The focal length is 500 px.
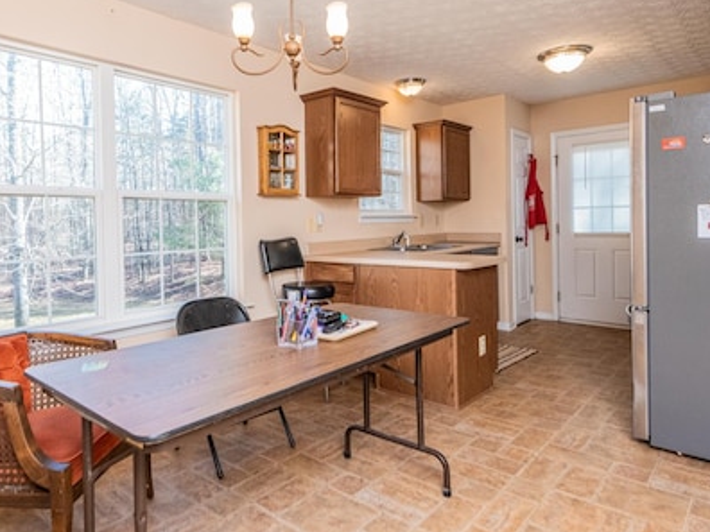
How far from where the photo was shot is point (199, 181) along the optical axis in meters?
3.39

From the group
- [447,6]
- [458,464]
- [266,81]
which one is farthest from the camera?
[266,81]

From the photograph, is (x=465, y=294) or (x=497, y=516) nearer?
(x=497, y=516)

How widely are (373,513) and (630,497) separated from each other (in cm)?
115

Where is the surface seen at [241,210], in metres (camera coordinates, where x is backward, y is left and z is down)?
(-3.57, 0.84, -0.41)

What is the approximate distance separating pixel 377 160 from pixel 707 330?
8.92 feet

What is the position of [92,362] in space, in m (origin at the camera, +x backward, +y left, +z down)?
(-1.76, 0.96, 0.35)

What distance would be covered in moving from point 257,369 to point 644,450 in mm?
2257

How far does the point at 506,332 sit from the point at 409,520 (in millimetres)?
3755

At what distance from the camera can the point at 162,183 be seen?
10.4 ft

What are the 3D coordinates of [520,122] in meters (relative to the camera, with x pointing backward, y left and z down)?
(-5.93, -1.90, -1.68)

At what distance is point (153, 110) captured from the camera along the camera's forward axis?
310 centimetres

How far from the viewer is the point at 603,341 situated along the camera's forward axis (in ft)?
17.1

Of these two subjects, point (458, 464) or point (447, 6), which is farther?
point (447, 6)

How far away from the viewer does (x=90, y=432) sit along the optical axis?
1499 mm

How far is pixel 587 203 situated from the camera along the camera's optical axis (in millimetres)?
5869

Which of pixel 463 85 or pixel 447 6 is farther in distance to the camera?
pixel 463 85

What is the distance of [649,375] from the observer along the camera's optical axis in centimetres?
282

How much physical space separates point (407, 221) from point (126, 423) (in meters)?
4.55

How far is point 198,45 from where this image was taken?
3.25 m

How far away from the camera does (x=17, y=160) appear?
2489 millimetres

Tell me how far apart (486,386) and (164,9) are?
11.0ft

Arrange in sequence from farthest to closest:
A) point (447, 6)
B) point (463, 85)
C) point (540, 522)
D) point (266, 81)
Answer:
1. point (463, 85)
2. point (266, 81)
3. point (447, 6)
4. point (540, 522)
